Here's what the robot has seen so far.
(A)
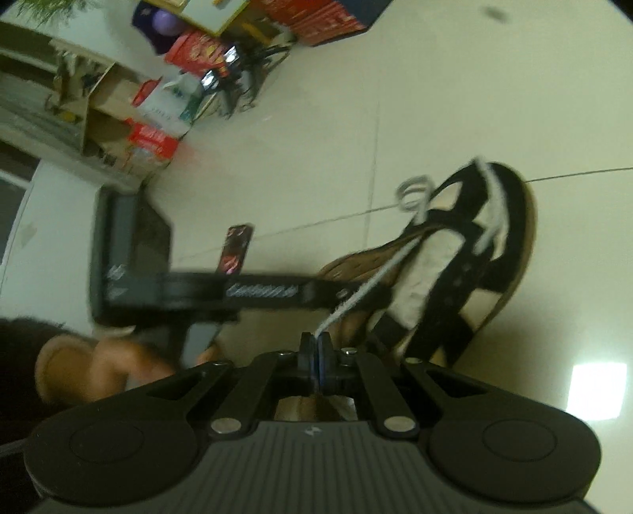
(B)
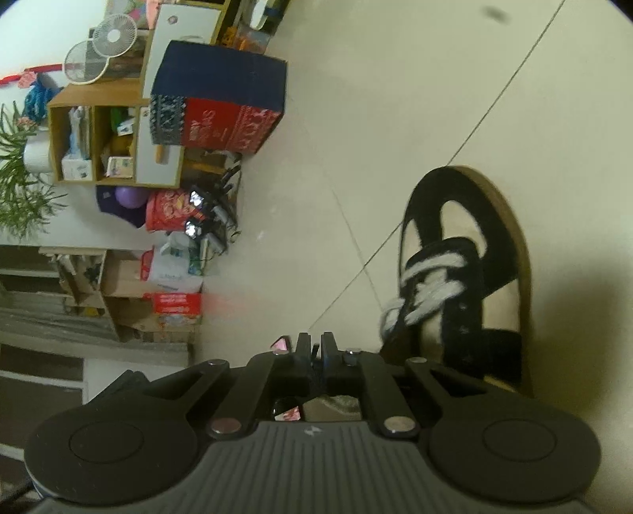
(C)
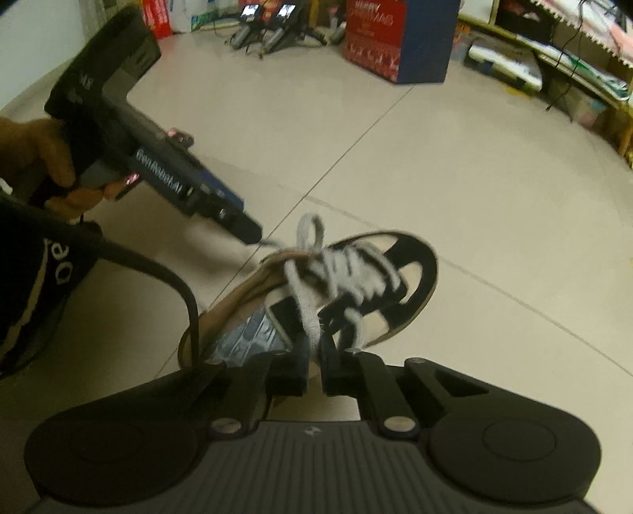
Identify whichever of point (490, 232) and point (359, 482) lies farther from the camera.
Farther: point (490, 232)
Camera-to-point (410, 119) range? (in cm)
Its depth is about 48.4 centimeters.
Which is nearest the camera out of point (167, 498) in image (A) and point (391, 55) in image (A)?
That would be point (167, 498) in image (A).
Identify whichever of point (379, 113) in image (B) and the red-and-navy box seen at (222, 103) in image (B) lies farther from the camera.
The farther one is the red-and-navy box seen at (222, 103) in image (B).
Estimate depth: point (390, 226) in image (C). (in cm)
That's 33.8 centimeters.
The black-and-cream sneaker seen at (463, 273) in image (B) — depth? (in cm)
15.4 centimeters or so.
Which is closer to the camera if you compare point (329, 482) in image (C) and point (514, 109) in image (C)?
Point (329, 482) in image (C) is the nearer one.
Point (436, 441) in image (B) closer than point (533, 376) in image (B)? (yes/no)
yes
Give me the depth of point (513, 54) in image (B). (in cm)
I'd say 14.8 centimeters.
